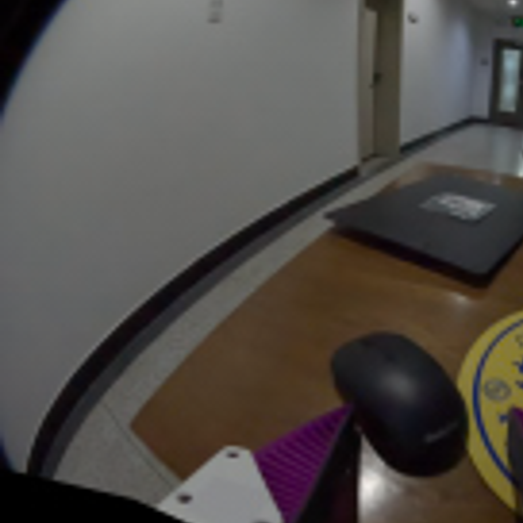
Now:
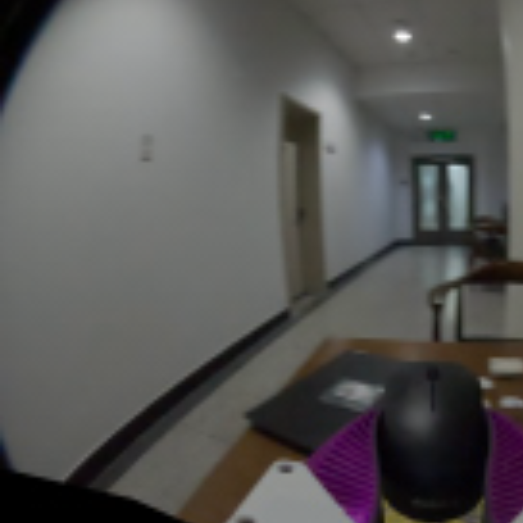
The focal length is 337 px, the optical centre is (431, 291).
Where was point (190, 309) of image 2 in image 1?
[254, 160]
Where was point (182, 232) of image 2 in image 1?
[252, 85]
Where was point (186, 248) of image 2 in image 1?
[255, 100]
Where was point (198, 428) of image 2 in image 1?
[249, 280]
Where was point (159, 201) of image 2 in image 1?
[228, 57]
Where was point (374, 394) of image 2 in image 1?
[483, 207]
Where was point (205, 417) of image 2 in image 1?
[259, 268]
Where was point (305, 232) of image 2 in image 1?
[380, 95]
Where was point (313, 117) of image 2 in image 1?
out of view
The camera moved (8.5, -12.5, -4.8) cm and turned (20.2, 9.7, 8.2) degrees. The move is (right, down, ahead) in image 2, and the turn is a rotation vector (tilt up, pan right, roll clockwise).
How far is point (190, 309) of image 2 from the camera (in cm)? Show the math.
Match in image 1: (254, 160)
Lens distortion: too large to triangulate
Depth ≈ 175.1 cm
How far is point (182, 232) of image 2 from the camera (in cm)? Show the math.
Match in image 1: (252, 85)
Lens distortion: too large to triangulate
Depth ≈ 162.7 cm
